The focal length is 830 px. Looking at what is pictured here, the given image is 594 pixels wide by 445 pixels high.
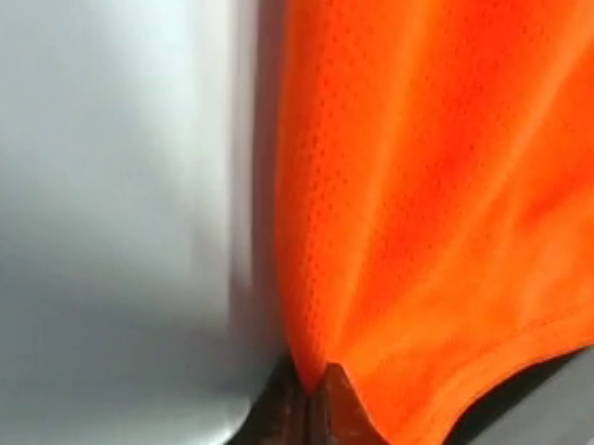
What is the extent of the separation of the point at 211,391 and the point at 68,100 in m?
0.065

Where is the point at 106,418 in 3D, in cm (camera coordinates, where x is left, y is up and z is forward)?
(2.8, -2.8, 11.8)

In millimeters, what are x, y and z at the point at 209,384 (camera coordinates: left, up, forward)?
(14, -26, 131)

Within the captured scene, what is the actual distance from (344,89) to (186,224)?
1.01 inches

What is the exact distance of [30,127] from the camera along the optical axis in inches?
3.15

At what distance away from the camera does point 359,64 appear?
100 mm

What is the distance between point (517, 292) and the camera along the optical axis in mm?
166

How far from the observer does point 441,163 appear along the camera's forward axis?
122 millimetres

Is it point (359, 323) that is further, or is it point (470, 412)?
point (470, 412)

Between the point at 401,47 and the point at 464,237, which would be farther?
the point at 464,237

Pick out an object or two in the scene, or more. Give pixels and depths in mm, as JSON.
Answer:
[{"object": "orange cloth", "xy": [519, 89], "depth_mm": 119}]

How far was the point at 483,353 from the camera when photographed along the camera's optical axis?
0.571 ft

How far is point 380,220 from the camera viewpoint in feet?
0.401

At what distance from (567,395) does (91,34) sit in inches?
10.43

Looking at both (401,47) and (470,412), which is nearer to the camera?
(401,47)

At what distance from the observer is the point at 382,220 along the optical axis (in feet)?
0.403

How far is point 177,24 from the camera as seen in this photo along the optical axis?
8.4 centimetres
